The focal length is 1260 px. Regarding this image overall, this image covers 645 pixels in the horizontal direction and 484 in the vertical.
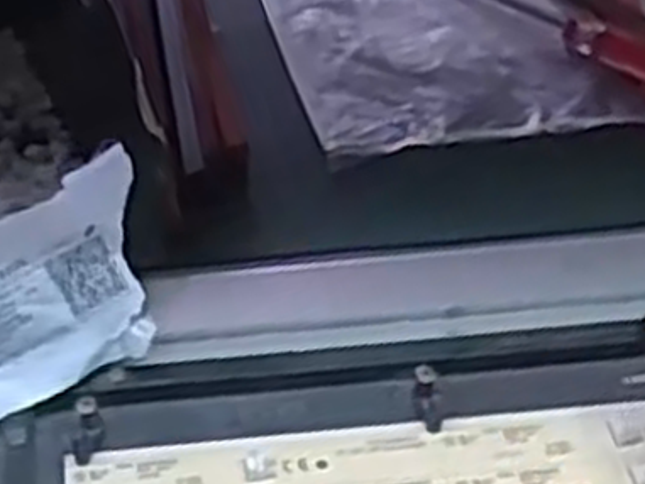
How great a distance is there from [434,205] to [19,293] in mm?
196

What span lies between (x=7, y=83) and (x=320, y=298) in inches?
7.54

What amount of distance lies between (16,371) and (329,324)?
122 mm

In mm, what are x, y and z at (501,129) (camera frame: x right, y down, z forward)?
(81, -51, 581)

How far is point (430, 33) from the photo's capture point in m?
0.636

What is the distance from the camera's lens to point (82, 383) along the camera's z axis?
44.7 centimetres

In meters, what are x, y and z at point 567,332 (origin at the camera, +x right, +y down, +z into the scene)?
(0.093, 0.034, 0.487)

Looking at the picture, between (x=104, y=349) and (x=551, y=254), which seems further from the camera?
(x=551, y=254)

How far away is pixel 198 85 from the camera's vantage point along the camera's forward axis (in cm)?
57.4

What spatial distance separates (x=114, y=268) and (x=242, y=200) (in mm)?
105

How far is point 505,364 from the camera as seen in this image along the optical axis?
0.477m

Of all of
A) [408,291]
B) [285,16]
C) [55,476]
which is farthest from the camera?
[285,16]

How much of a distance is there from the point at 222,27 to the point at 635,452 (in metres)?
0.310

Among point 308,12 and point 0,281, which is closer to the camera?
point 0,281

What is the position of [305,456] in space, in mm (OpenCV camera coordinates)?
(-6, 75, 442)

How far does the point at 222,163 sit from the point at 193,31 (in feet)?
0.326

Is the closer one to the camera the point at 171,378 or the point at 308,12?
the point at 171,378

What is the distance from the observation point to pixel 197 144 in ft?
1.776

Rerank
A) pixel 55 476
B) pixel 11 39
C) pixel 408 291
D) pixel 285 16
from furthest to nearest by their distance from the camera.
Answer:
1. pixel 285 16
2. pixel 11 39
3. pixel 408 291
4. pixel 55 476

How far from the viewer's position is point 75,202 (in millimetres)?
427

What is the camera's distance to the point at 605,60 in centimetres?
62.4

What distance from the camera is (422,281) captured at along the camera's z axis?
50.3 centimetres

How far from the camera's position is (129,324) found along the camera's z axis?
0.445m
